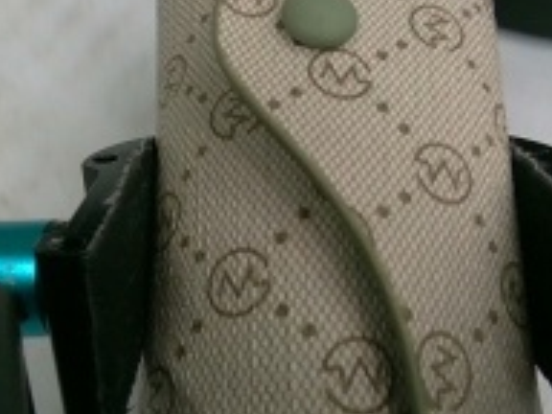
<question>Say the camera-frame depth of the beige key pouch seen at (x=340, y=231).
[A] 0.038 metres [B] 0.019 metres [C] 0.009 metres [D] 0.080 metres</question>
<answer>D</answer>
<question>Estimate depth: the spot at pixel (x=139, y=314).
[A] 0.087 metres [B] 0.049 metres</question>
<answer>A</answer>
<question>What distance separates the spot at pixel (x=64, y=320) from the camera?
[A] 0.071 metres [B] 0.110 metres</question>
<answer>A</answer>
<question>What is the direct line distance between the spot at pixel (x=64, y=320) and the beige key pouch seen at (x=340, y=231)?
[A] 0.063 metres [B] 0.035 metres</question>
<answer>B</answer>
